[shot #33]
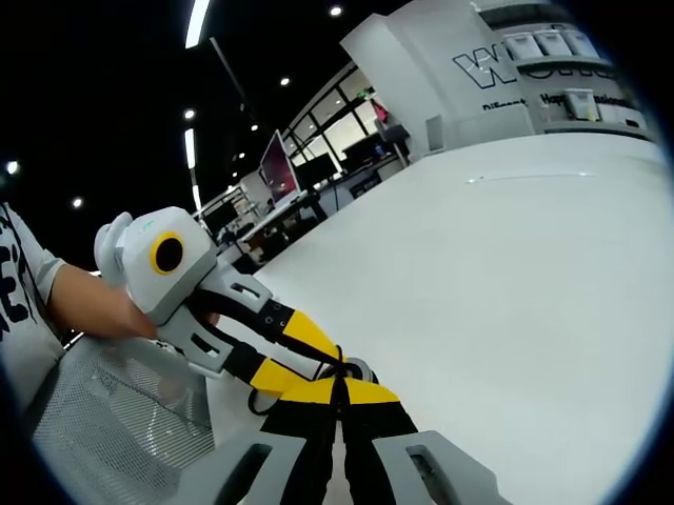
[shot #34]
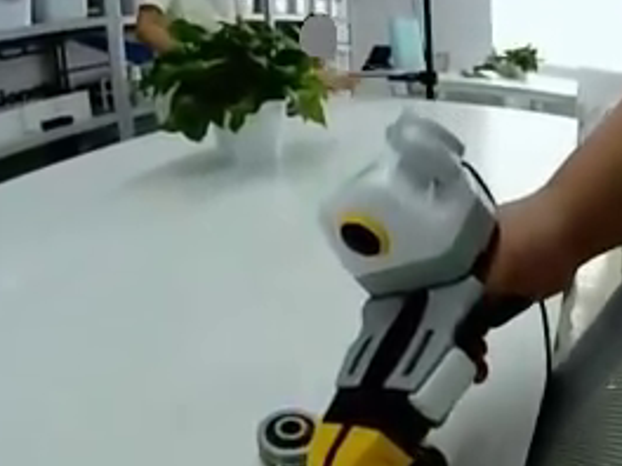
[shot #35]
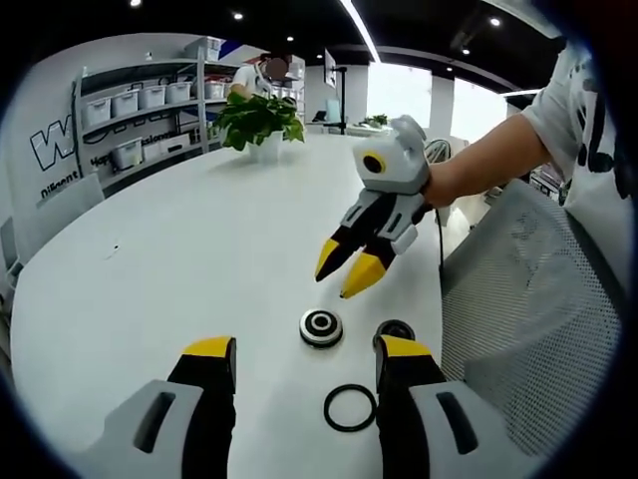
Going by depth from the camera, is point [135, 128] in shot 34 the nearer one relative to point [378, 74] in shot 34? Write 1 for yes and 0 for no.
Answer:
0
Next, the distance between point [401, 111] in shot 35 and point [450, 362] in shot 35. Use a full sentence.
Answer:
The Euclidean distance from point [401, 111] in shot 35 to point [450, 362] in shot 35 measures 215.2 inches.
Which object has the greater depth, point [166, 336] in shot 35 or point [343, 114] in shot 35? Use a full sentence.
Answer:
Checking point [166, 336] in shot 35 against point [343, 114] in shot 35, the farther from the camera turns out to be point [343, 114] in shot 35.
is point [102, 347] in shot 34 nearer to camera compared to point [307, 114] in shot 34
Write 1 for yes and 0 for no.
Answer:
1
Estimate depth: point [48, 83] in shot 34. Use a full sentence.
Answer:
The estimated depth of point [48, 83] in shot 34 from the camera is 106.9 inches.
